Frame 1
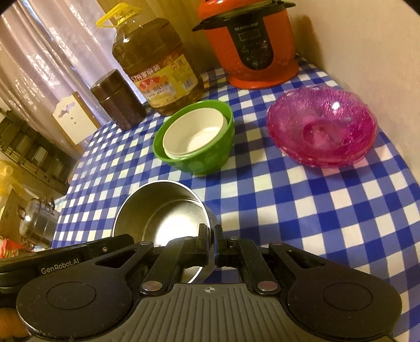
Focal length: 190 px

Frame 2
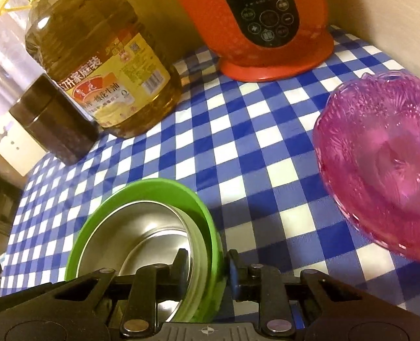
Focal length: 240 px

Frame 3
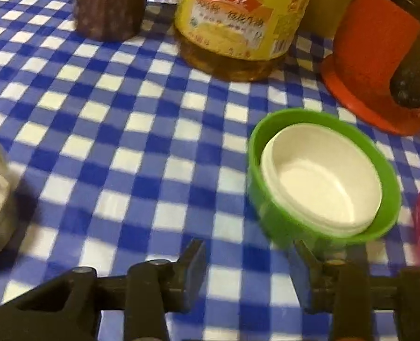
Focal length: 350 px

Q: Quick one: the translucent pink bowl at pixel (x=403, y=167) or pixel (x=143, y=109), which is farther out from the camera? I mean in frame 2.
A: Pixel (x=143, y=109)
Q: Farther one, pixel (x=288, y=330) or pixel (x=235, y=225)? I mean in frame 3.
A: Pixel (x=235, y=225)
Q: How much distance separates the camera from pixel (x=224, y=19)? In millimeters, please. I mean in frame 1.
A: Around 297 mm
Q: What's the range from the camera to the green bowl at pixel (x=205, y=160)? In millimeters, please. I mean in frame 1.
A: Around 290 mm
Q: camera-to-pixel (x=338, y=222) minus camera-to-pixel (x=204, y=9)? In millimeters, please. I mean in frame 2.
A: Around -80 mm
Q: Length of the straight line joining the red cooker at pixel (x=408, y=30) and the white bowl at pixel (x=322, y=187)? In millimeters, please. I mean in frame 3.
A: Around 227 mm
